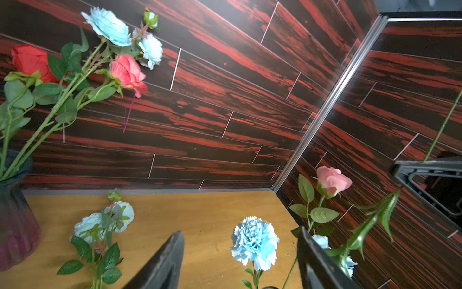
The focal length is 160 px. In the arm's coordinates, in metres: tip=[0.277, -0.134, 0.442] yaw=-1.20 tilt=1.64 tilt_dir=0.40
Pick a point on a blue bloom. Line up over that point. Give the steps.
Blue bloom: pixel (255, 240)
Spot straight below the gripper: below the image
Error right in the image: about 0.068 m
Error up in the image: about 0.088 m
Image right, in the arm's axes = (cos(yaw), sin(yaw)) = (cos(-1.20), sin(-1.20)) = (0.362, -0.932)
Image up, in the arm's axes = (-sin(yaw), cos(yaw)) = (0.932, 0.362)
Move = error right * image right + error up * image up = 0.068 * (0.362, -0.932) + 0.088 * (0.932, 0.362) = (0.107, -0.032) m
New position = tip + move = (0.277, -0.134) + (0.107, -0.032) = (0.384, -0.166) m
Length of the move = sqrt(0.107^2 + (-0.032)^2) = 0.112 m
Already lined up (within 0.02 m)? 0.112 >= 0.02, so no
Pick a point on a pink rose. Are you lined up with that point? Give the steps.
Pink rose: pixel (125, 71)
Spot straight below the gripper: below the image
Error right in the image: about -0.233 m
Error up in the image: about 0.272 m
Image right, in the arm's axes = (cos(yaw), sin(yaw)) = (cos(-1.20), sin(-1.20)) = (0.362, -0.932)
Image up, in the arm's axes = (-sin(yaw), cos(yaw)) = (0.932, 0.362)
Move = error right * image right + error up * image up = -0.233 * (0.362, -0.932) + 0.272 * (0.932, 0.362) = (0.169, 0.316) m
New position = tip + move = (0.277, -0.134) + (0.169, 0.316) = (0.446, 0.182) m
Length of the move = sqrt(0.169^2 + 0.316^2) = 0.358 m
Lined up (within 0.02 m)? 0.358 >= 0.02, so no
